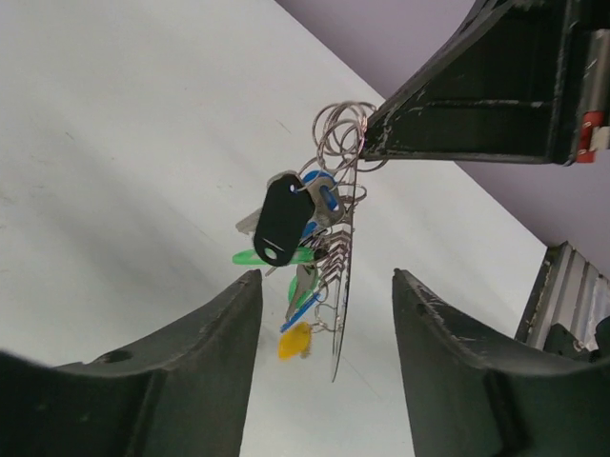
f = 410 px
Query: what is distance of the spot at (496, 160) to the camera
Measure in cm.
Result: 18 cm
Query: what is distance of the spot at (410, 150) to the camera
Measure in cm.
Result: 18 cm
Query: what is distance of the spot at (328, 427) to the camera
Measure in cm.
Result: 33 cm
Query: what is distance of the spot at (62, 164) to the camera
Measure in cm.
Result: 37 cm
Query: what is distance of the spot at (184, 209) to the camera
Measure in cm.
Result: 39 cm
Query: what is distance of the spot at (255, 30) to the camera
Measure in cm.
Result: 65 cm
